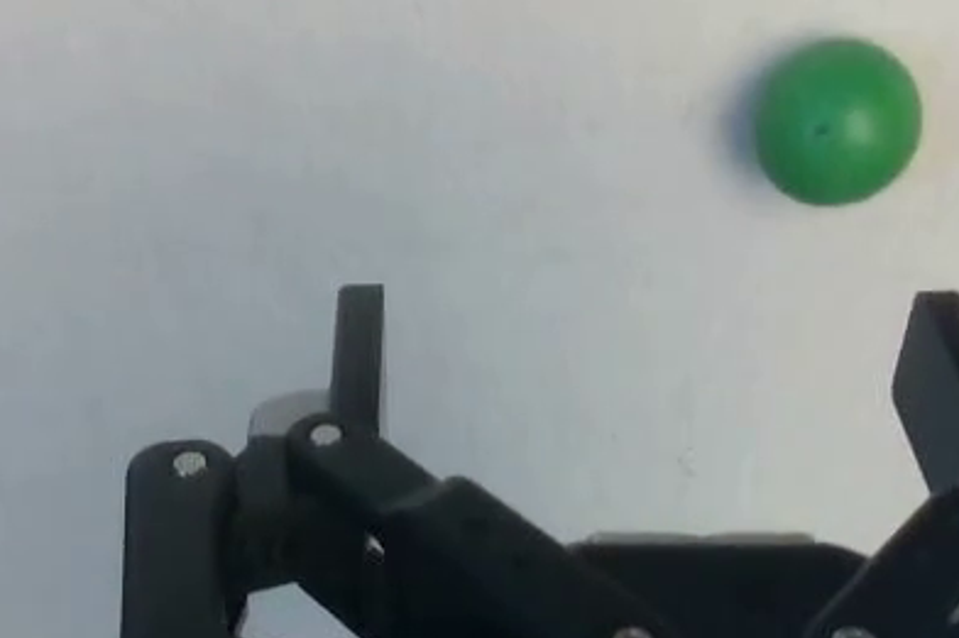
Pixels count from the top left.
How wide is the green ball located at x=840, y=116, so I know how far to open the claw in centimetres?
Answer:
About 4.2cm
